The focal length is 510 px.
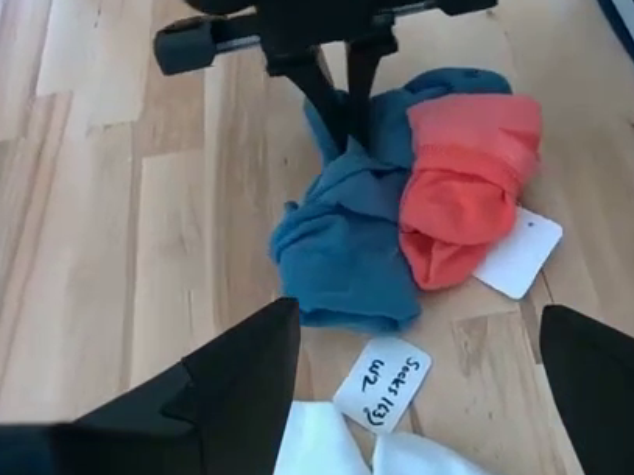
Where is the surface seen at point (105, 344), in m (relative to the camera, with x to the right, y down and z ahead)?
(-0.122, 0.063, 0.310)

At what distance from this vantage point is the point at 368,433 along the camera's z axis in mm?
259

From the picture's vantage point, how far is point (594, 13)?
34.5 cm

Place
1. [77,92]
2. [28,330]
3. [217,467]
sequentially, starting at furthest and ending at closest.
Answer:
[77,92] → [28,330] → [217,467]

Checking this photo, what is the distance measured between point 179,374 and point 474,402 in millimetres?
219

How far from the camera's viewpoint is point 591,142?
0.994 feet

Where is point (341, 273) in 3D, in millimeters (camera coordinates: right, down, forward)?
(14, 19, 273)

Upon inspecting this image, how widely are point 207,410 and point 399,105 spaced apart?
0.274m

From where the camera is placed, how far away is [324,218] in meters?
0.279

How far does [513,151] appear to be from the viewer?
274 millimetres

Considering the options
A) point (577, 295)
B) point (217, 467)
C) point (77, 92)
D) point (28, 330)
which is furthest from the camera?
point (77, 92)

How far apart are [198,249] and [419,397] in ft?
0.530

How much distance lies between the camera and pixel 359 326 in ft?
0.905

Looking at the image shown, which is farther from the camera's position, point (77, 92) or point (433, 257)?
point (77, 92)

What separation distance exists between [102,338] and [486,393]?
22.2cm

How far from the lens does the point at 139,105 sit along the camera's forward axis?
1.268 feet

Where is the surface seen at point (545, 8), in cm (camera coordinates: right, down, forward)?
(17.0, -17.0, 35.5)

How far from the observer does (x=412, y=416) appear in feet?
0.847

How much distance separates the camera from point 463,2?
249 mm

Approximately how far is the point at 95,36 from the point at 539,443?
17.07 inches

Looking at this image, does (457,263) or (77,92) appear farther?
(77,92)

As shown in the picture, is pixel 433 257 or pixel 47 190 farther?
pixel 47 190

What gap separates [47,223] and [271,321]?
313 mm
